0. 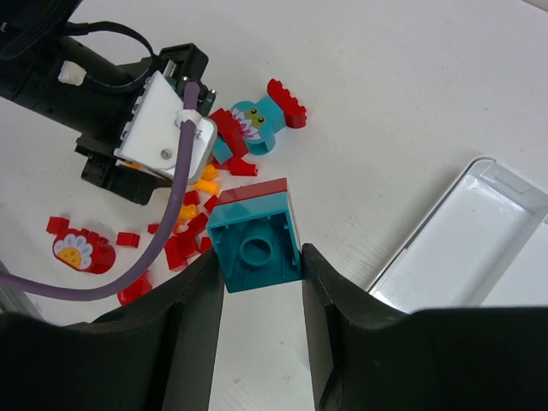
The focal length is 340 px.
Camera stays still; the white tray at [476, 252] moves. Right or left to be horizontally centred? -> left
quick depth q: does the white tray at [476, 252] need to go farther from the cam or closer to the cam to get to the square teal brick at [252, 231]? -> closer
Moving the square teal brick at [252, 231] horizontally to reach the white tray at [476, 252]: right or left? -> right
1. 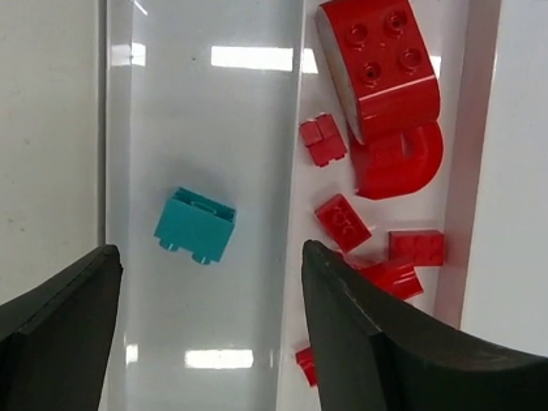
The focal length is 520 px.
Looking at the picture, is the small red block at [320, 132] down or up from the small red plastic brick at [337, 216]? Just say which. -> up
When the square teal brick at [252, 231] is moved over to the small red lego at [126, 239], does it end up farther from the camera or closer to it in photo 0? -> farther
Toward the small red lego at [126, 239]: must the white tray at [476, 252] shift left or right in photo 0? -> left
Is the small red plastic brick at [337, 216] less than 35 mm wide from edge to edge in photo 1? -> Yes
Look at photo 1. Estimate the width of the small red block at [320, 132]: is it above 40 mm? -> No
